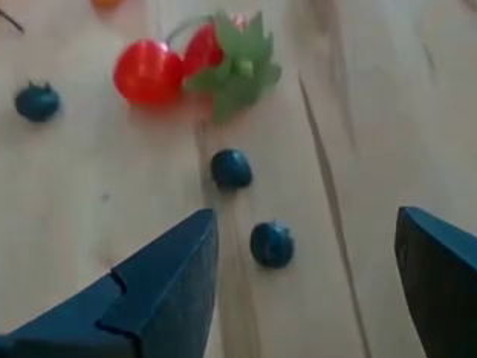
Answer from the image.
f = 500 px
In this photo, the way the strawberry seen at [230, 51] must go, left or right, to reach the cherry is left.
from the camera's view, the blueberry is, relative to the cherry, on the right.
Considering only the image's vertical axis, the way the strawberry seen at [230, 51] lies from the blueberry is up.
